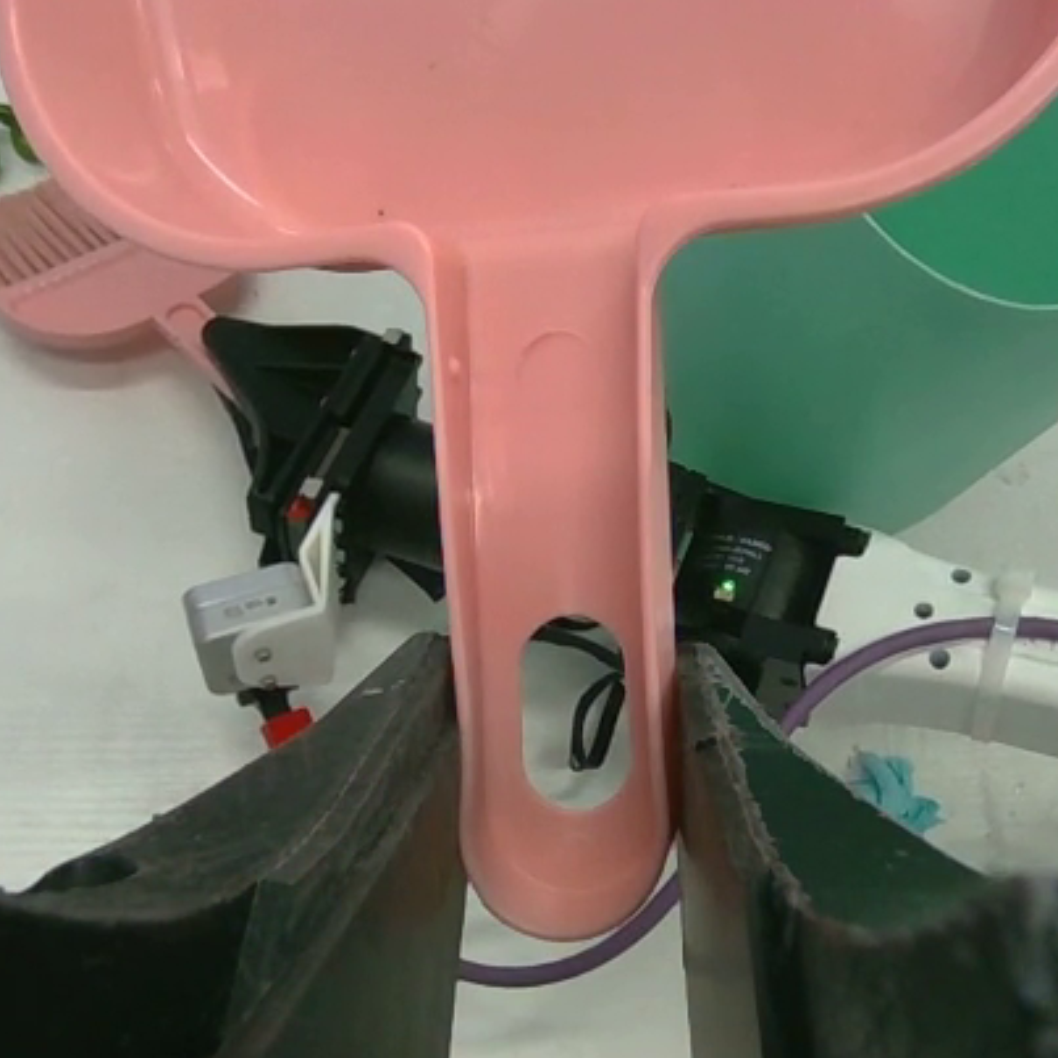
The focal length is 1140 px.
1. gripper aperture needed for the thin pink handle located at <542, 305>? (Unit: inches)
My estimate is 1.0 inches.
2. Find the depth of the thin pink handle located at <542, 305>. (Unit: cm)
About 13.2 centimetres from the camera.
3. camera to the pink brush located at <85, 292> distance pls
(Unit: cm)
Maybe 51.0 centimetres.
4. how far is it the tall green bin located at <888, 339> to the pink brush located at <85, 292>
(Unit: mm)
~363 millimetres
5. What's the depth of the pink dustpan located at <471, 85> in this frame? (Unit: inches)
Close to 6.3 inches.
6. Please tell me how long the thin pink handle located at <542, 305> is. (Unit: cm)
Probably 8.0 centimetres.
